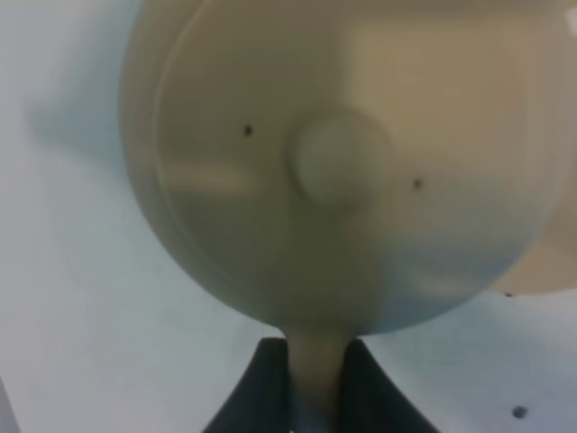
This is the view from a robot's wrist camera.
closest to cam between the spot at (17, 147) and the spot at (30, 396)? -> the spot at (17, 147)
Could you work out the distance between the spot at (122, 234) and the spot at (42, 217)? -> 54 mm
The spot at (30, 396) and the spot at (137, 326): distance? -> 131 mm
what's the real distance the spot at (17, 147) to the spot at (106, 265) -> 84 mm
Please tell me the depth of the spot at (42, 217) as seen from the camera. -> 332 mm
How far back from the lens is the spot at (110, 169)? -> 302 mm
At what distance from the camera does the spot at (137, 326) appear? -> 342 mm
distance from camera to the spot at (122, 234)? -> 317 mm
